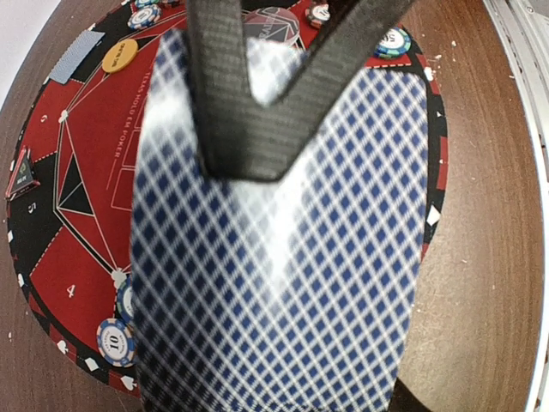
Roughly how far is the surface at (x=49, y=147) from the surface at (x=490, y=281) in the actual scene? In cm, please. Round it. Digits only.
44

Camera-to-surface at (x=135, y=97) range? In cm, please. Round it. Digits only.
24

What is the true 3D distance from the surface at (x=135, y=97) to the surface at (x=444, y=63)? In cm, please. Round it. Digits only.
29

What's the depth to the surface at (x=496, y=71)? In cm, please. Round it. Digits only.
21

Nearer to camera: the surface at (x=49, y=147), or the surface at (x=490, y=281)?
surface at (x=490, y=281)

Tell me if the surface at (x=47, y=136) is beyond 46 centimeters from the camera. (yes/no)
No

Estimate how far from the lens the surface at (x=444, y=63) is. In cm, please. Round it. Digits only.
21

